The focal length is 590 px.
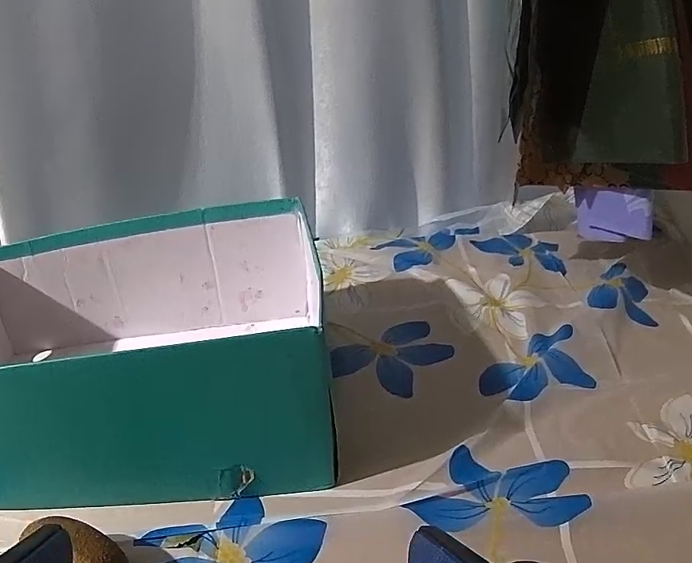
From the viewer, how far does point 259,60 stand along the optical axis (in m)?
0.569

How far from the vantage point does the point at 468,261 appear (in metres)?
0.602

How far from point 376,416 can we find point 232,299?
174mm

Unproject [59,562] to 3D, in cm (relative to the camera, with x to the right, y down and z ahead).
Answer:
(-5.8, 5.7, 10.3)

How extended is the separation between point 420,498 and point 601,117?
0.310m

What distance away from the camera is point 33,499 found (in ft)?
1.024

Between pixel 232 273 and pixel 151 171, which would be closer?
pixel 232 273

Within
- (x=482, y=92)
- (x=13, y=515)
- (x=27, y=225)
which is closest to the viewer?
(x=13, y=515)

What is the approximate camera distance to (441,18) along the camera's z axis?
0.574m

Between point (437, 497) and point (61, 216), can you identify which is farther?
point (61, 216)

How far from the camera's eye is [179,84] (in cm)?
56.6

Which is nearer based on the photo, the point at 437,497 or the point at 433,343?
the point at 437,497

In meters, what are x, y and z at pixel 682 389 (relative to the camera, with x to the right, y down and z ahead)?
(0.260, 0.068, 0.398)

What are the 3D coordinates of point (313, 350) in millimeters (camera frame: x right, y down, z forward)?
(-16, 34, 288)

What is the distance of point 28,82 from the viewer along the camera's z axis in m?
0.499

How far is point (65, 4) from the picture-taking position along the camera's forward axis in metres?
0.484

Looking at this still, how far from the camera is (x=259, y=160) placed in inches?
24.47

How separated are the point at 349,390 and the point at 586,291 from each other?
10.33 inches

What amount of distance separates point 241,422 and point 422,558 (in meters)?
0.196

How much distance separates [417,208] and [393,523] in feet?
1.416

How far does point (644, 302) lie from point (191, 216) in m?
0.414

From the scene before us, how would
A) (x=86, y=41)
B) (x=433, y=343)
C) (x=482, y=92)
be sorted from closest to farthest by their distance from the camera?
(x=433, y=343), (x=86, y=41), (x=482, y=92)

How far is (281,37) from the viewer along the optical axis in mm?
568
